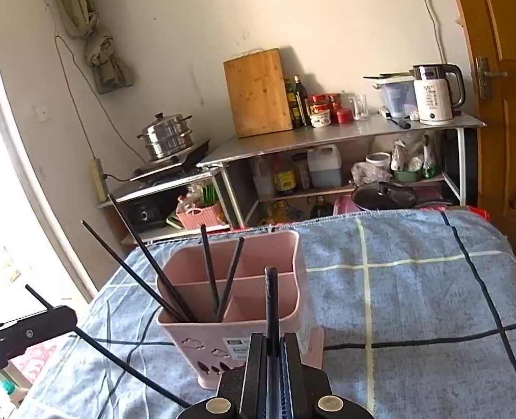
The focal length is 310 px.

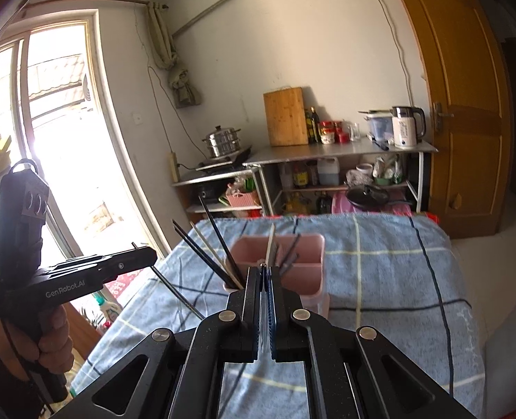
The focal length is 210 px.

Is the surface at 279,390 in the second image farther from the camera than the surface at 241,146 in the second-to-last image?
no

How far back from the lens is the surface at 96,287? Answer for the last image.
0.4 feet

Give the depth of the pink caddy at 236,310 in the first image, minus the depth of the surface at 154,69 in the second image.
-3.3 feet

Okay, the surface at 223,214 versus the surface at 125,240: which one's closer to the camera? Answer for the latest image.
the surface at 223,214

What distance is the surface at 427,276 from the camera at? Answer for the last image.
1.0 feet

